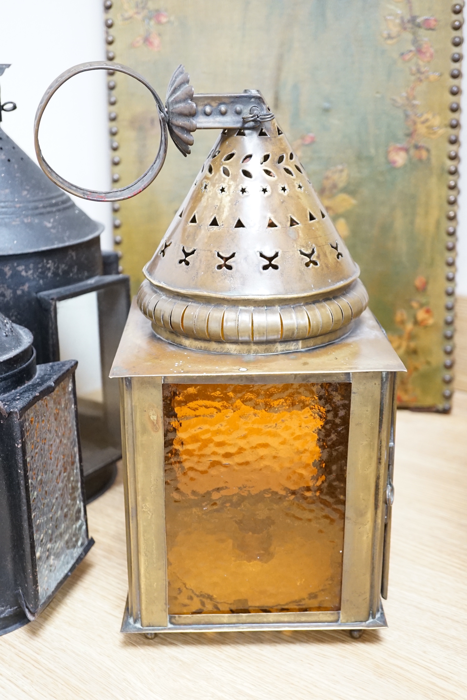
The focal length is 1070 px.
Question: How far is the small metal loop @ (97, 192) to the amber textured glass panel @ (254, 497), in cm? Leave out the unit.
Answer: 21.1

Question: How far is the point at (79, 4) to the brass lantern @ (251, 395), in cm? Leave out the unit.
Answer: 44.3

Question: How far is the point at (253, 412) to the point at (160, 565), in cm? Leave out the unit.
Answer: 11.6

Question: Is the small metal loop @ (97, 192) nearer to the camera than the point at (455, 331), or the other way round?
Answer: small metal loop @ (97, 192)

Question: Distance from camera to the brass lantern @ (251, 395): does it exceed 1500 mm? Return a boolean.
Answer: false

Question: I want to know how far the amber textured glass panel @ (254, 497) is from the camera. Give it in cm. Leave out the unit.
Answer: 66.4

